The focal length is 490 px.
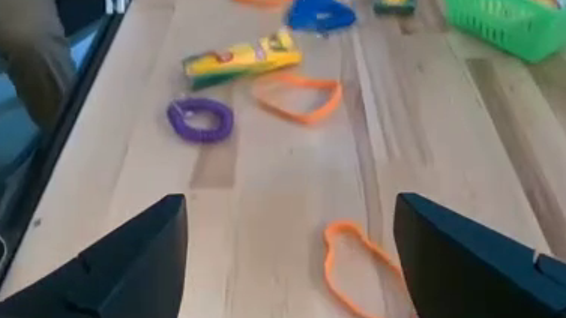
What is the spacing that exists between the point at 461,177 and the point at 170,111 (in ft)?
0.696

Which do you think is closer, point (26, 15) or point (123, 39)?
point (123, 39)

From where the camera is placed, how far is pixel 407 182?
320 mm

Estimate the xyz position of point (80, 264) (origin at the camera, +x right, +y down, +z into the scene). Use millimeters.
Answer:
(-30, 15, 70)

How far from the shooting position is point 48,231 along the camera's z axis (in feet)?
1.004

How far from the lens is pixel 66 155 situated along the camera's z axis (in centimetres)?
35.2

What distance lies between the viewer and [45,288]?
0.205 feet

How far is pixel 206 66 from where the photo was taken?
392 mm

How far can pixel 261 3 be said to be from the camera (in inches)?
19.20

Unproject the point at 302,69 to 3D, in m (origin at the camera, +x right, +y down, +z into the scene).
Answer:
(0.016, -0.076, 0.408)

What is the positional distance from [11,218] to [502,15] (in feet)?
1.275

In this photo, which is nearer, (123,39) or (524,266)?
(524,266)

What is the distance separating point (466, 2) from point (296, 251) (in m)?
0.265

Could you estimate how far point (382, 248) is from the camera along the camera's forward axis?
0.286 meters

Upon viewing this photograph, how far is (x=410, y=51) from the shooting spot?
416 mm

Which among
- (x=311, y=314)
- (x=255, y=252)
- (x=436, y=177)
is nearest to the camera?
(x=311, y=314)

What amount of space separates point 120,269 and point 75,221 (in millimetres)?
268
